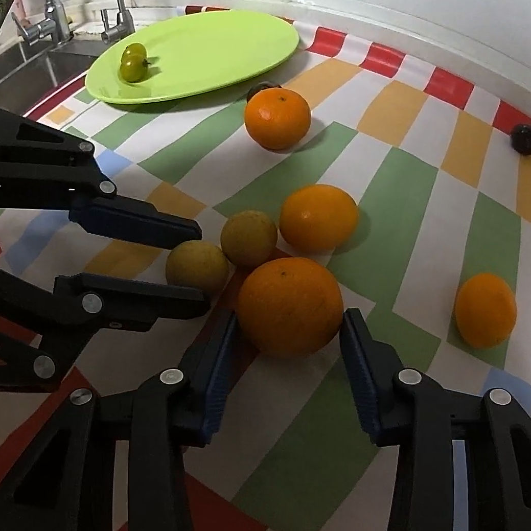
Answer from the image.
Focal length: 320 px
Rebuilding this photo as paper cutout layers, should the dark fruit seen at [525, 138] be placed in front of the yellow fruit seen at [249, 232]?
no
Tallying items from right to left across the image, does the dark fruit seen at [525, 138] get tallied before the yellow fruit seen at [249, 232]?
yes
If the image were rotated 180 degrees in its own plane, which side of the yellow fruit seen at [249, 232] would the dark fruit seen at [525, 138] be on, right or left?
left
